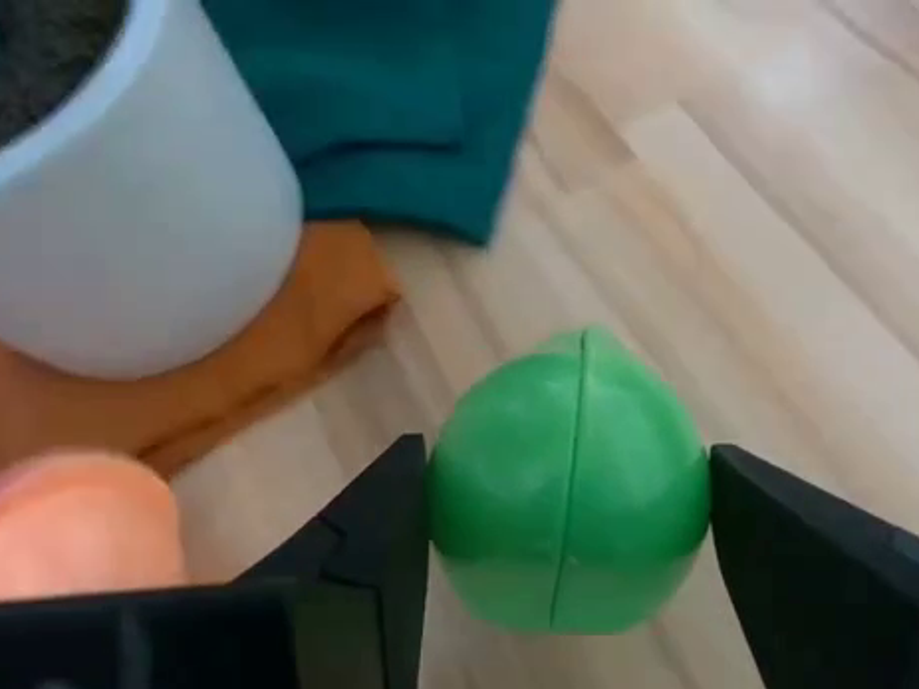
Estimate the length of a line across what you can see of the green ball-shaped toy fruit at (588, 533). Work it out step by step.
Actual size ≈ 4.7 cm
Edge pixels: (504, 365), (634, 625)
Size in pixels = √((634 - 504)² + (625 - 365)²) = 291 px
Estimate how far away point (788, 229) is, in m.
0.18
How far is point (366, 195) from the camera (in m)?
0.19
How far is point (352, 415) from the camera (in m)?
0.17
